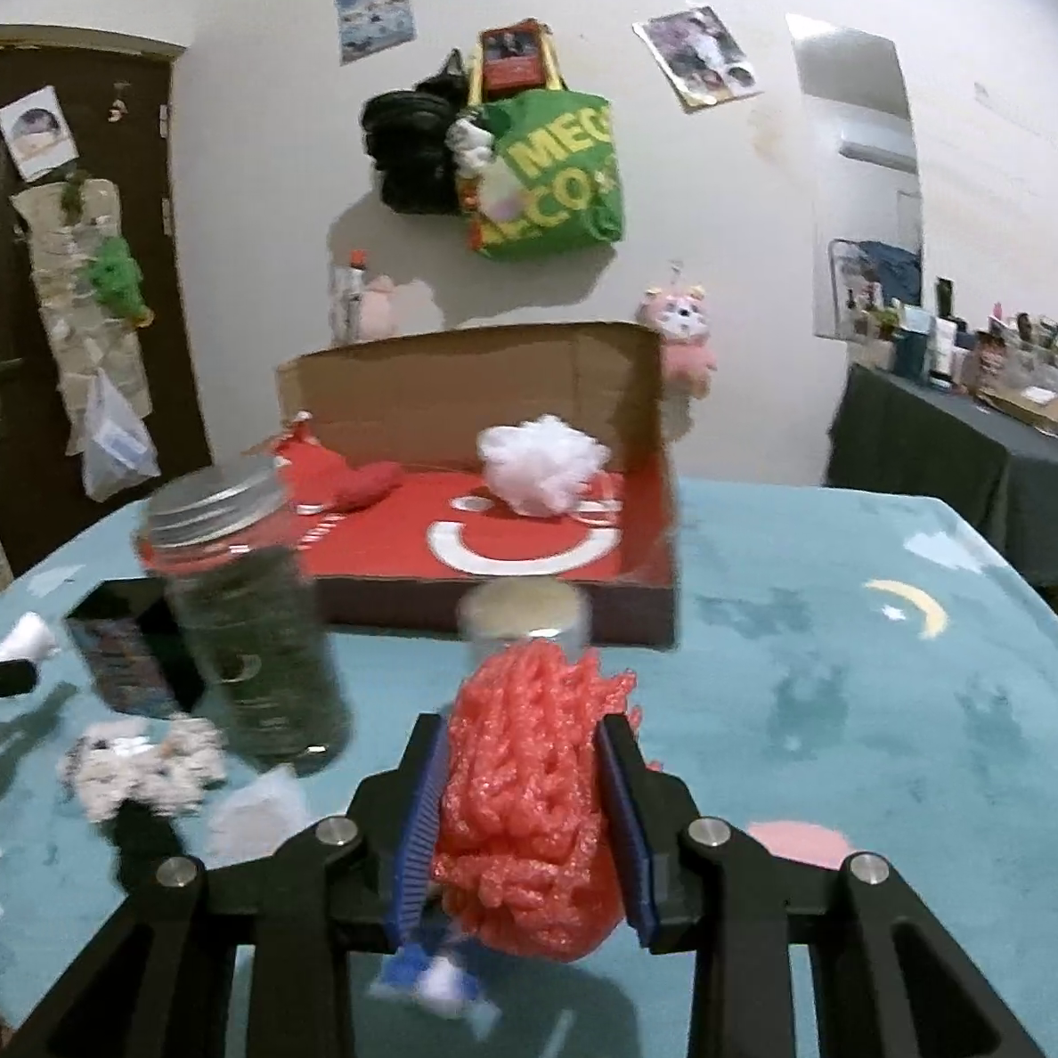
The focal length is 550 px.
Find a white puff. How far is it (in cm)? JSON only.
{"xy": [541, 464], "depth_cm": 39.0}
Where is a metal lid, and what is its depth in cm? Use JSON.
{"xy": [217, 507], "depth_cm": 15.6}
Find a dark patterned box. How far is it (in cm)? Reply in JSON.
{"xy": [132, 651], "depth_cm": 22.5}
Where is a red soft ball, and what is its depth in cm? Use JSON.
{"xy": [363, 486], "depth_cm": 45.3}
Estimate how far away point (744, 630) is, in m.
0.283
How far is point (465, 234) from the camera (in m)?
1.089
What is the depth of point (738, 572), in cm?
33.6
